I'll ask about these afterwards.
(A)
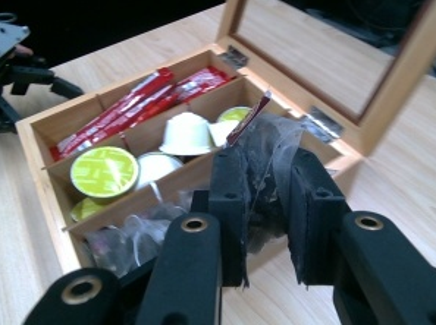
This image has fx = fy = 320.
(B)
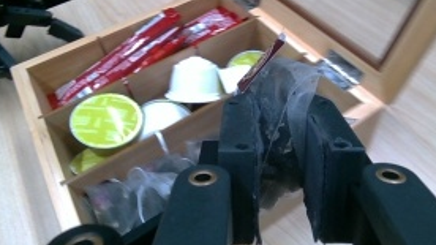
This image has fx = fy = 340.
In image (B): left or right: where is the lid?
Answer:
Right
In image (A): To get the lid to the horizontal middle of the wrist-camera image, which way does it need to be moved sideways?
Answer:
Left
